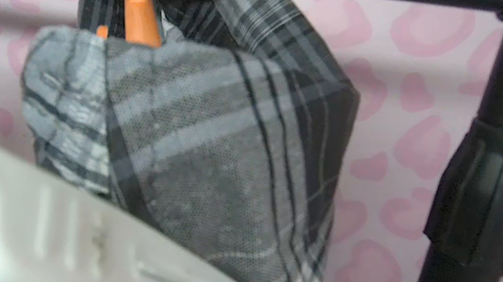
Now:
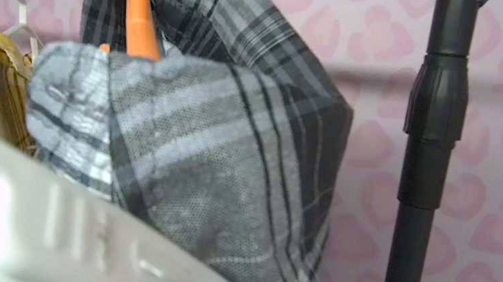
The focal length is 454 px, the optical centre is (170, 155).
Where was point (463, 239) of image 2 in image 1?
[410, 259]
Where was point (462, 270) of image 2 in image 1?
out of view
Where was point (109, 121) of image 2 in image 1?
moved
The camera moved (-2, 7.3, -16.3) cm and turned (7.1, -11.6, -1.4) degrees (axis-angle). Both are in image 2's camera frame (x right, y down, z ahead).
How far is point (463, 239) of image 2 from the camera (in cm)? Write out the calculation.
In image 1: (410, 259)
Lens distortion: small, but non-square pixels can throw off triangulation
Depth ≈ 58.9 cm
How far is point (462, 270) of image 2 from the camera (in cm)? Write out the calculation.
In image 1: out of view, so can't triangulate
Depth ≈ 59.7 cm
